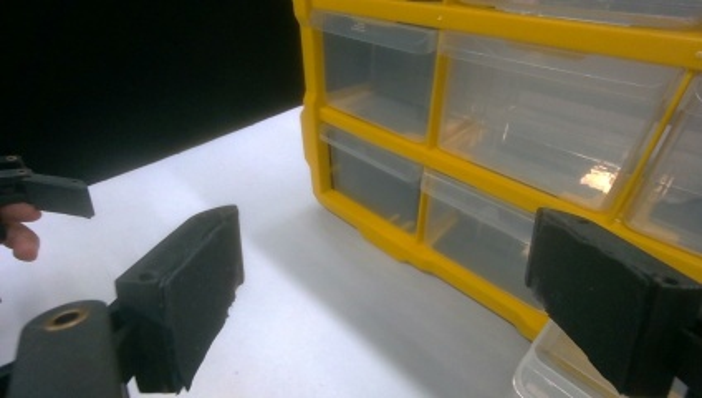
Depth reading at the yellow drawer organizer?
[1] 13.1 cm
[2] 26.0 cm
[2] 26.0 cm
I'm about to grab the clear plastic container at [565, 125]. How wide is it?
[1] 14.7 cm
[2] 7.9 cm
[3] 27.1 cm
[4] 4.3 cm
[2] 7.9 cm
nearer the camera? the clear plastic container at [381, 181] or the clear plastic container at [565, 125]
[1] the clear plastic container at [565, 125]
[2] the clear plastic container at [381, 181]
[1] the clear plastic container at [565, 125]
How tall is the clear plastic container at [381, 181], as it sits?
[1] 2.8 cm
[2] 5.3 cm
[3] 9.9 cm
[3] 9.9 cm
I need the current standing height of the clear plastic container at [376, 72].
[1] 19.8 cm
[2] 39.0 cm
[1] 19.8 cm
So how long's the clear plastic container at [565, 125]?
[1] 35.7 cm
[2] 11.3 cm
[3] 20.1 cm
[2] 11.3 cm
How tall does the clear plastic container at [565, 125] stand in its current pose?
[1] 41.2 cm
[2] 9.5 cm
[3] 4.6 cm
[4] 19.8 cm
[4] 19.8 cm
